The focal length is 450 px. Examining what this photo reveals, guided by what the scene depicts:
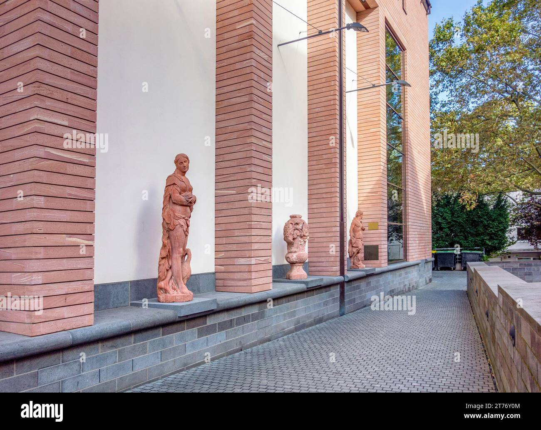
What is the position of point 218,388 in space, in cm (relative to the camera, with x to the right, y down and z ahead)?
(-54, 181, 464)

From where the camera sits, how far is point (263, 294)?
265 inches

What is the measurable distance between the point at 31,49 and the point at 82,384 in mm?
2970

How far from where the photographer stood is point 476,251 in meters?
24.8

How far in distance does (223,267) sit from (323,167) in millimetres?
4097

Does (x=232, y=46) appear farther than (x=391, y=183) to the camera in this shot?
No

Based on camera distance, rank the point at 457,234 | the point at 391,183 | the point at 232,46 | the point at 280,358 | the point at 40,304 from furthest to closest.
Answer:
the point at 457,234 > the point at 391,183 > the point at 232,46 > the point at 280,358 > the point at 40,304

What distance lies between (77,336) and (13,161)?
162 centimetres

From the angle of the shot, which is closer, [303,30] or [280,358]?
[280,358]

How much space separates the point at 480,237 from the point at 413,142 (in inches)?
480

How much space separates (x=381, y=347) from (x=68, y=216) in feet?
15.9

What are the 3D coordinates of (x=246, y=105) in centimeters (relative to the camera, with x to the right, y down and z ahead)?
(-37, -172, 699)

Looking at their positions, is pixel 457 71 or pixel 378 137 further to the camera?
pixel 457 71

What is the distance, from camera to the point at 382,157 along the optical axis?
13.2 m

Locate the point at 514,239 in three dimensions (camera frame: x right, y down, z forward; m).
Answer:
(15.75, 1.60, 28.77)

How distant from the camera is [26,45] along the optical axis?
392 centimetres

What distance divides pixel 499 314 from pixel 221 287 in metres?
3.93

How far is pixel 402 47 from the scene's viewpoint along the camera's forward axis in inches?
645

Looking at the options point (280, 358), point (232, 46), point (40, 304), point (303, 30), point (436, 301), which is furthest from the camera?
point (436, 301)

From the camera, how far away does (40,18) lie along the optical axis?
12.7 ft

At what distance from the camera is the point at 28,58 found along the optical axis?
3.89m

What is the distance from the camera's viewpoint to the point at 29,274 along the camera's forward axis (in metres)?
3.67

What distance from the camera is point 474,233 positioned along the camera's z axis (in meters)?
26.3
